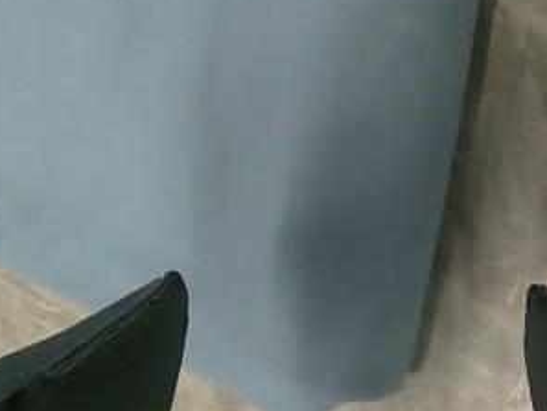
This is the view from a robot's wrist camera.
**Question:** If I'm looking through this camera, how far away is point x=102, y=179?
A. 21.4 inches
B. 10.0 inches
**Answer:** B

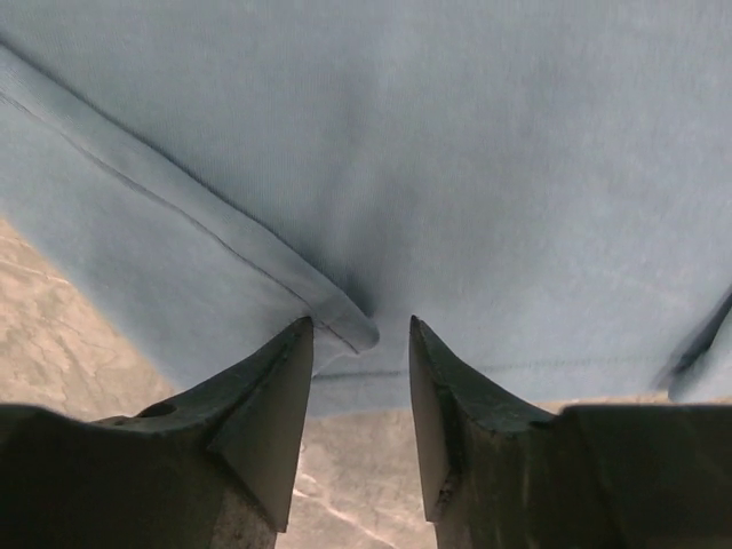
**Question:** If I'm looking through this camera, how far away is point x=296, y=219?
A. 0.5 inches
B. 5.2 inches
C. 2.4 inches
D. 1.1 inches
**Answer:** B

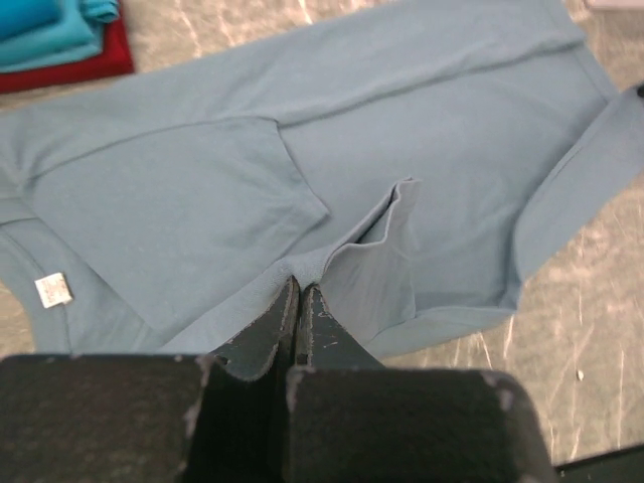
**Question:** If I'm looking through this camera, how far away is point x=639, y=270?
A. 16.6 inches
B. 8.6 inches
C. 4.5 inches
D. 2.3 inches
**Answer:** A

